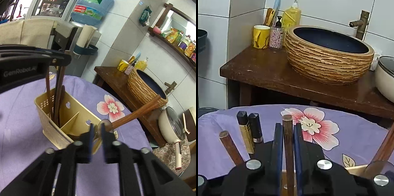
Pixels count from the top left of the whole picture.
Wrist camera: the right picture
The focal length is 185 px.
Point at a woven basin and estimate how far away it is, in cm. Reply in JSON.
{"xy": [329, 54], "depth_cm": 60.4}
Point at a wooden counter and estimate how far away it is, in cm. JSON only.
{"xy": [263, 73], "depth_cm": 70.1}
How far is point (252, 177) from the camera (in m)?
0.073
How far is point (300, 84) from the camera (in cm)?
66.6
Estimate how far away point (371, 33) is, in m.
0.940
